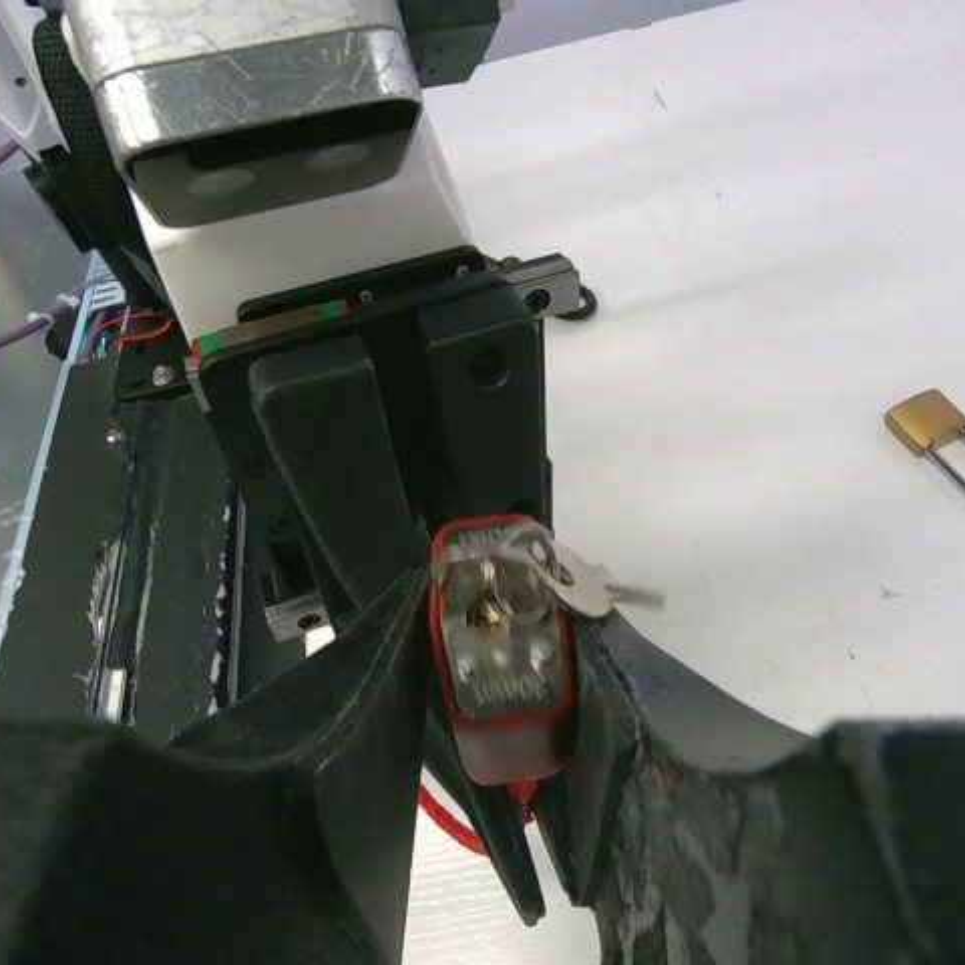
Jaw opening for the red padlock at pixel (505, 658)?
2.0cm

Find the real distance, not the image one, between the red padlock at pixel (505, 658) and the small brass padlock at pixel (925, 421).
33.9cm

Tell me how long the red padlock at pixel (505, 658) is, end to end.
4.1cm

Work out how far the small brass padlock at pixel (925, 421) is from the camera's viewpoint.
37.8cm

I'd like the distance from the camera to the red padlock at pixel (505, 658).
11.4cm

